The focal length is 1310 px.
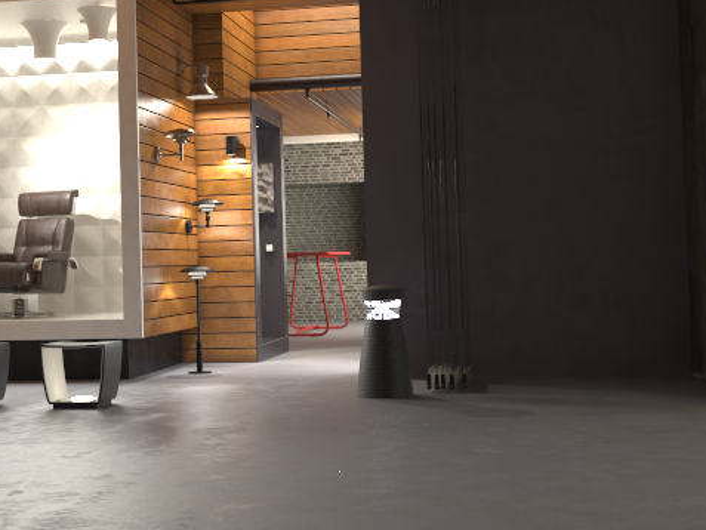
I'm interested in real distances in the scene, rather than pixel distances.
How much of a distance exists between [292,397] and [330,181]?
436 inches

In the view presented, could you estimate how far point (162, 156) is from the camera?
33.4 ft

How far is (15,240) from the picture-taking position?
36.7 feet

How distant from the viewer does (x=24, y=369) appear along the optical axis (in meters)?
10.1

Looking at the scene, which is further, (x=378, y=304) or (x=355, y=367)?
(x=355, y=367)

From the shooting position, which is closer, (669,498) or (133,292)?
(669,498)

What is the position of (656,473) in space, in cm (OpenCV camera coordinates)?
(116, 80, 514)

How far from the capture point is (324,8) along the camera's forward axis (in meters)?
12.7

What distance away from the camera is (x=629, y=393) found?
8.14 meters

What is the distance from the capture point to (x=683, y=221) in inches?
368

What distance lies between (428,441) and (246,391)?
9.31ft

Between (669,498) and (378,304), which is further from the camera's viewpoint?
(378,304)

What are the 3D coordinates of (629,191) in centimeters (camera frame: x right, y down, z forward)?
(196, -52, 940)

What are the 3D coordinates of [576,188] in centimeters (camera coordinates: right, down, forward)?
(159, -55, 945)

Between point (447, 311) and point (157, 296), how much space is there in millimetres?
2478

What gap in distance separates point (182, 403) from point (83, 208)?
12.8 feet

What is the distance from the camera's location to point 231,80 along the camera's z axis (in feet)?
38.5

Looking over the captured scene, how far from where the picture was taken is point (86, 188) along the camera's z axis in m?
11.5

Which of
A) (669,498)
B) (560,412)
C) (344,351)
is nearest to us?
(669,498)

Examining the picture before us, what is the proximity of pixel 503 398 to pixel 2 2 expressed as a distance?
4.96 m

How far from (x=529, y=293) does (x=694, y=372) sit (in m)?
1.25

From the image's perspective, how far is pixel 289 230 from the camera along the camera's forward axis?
2023 centimetres

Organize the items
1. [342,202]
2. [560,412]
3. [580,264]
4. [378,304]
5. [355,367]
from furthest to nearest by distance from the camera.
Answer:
[342,202] → [355,367] → [580,264] → [378,304] → [560,412]
